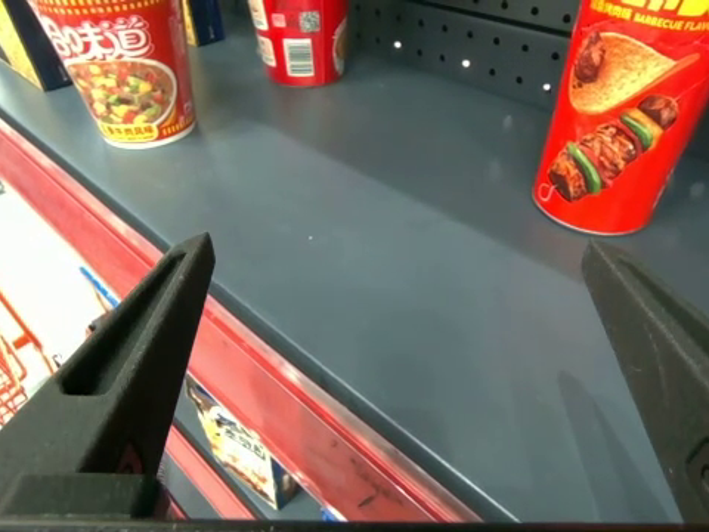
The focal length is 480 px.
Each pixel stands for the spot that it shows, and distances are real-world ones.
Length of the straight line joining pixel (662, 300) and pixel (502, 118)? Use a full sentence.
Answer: The distance of pixel (662, 300) from pixel (502, 118) is about 25.2 cm.
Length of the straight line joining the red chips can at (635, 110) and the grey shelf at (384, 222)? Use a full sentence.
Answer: The distance of the red chips can at (635, 110) from the grey shelf at (384, 222) is about 12.2 cm.
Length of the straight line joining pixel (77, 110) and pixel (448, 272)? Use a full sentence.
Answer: The distance of pixel (77, 110) from pixel (448, 272) is about 29.8 cm.
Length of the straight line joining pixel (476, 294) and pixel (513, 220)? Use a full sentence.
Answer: The distance of pixel (476, 294) from pixel (513, 220) is about 5.8 cm.
